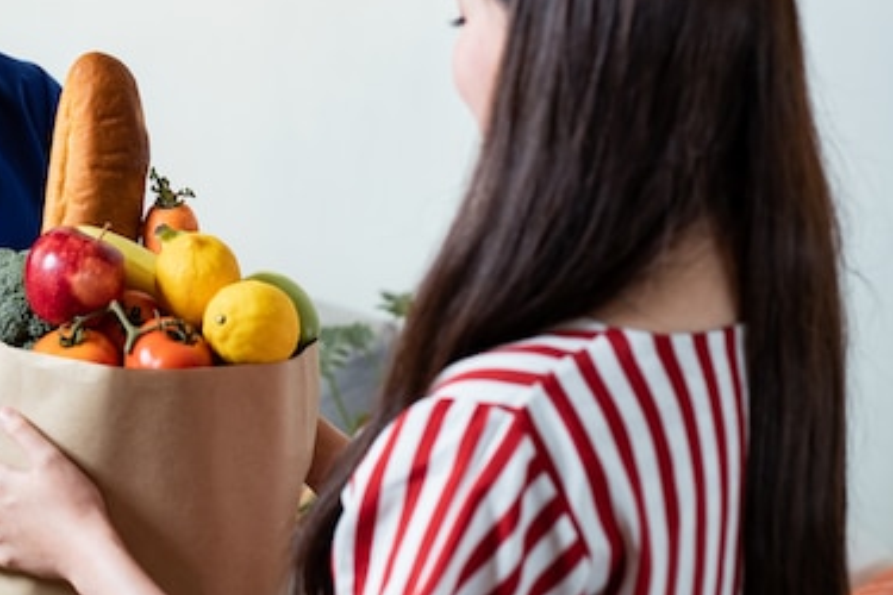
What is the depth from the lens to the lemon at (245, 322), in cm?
133.8
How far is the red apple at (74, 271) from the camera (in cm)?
134.6
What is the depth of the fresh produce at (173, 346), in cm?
133.7
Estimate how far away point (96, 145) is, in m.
1.542
